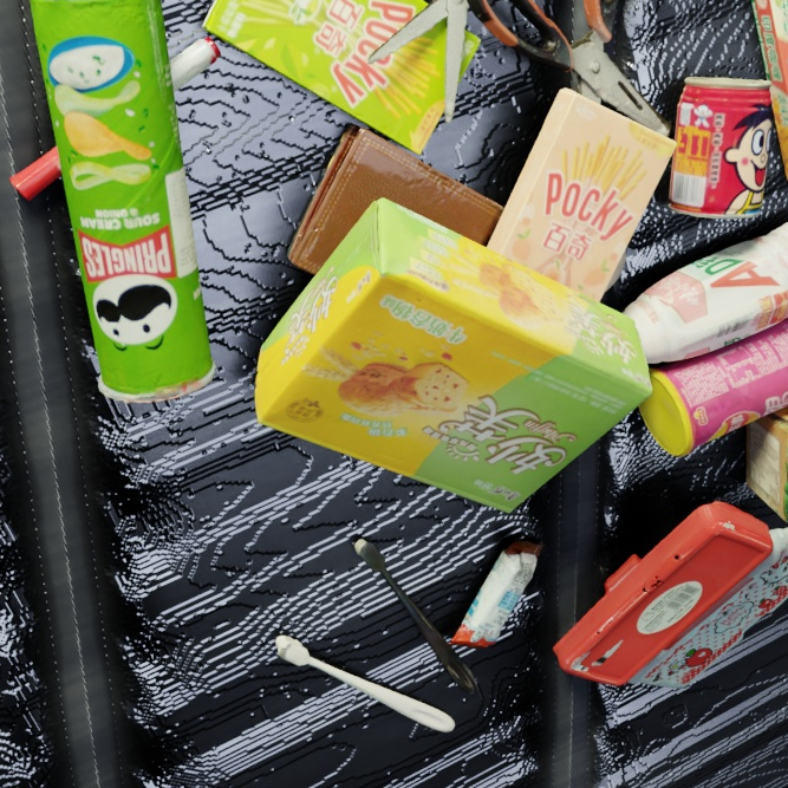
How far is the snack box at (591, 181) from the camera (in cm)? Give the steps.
Edge pixels: (619, 114), (542, 275)
Real size ≈ 12.0 cm
Size in pixels = √((619 - 542)² + (275 - 114)²) = 178 px
Focal length ≈ 1080 px
Distance = focal length × real size / size in pixels = 1080 × 12.0 / 178 = 72.8 cm
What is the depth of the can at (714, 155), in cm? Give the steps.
Edge pixels: (720, 77), (720, 218)
Real size ≈ 10.0 cm
Size in pixels = 218 - 77 = 141 px
Distance = focal length × real size / size in pixels = 1080 × 10.0 / 141 = 76.6 cm
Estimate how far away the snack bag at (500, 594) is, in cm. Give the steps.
Edge pixels: (531, 542), (470, 647)
Real size ≈ 9.4 cm
Size in pixels = √((531 - 470)² + (647 - 542)²) = 121 px
Distance = focal length × real size / size in pixels = 1080 × 9.4 / 121 = 83.9 cm
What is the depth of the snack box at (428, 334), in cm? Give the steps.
Edge pixels: (300, 294), (599, 439)
Real size ≈ 21.6 cm
Size in pixels = √((599 - 300)² + (439 - 294)²) = 332 px
Distance = focal length × real size / size in pixels = 1080 × 21.6 / 332 = 70.3 cm
